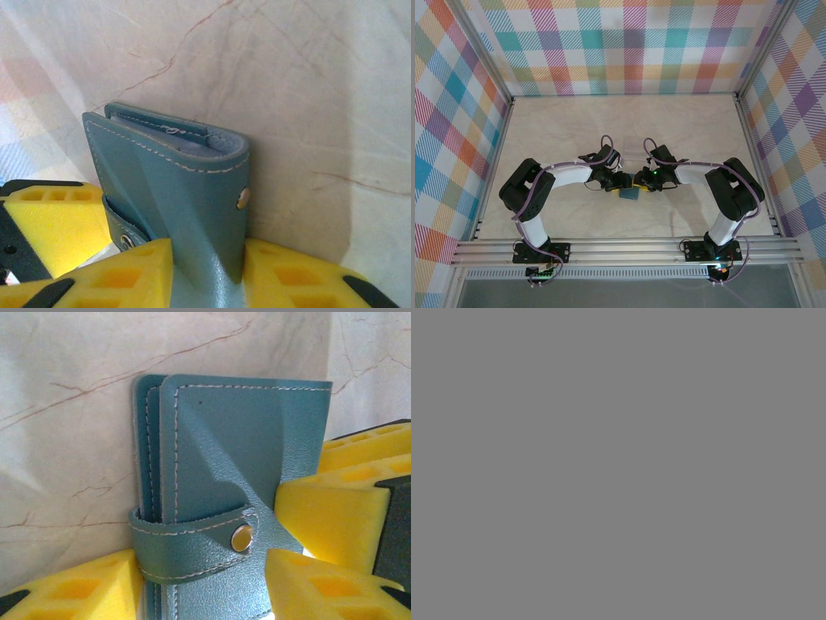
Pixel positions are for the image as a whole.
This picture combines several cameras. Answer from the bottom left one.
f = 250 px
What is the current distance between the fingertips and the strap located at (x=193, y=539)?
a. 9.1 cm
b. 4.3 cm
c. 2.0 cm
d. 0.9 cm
c
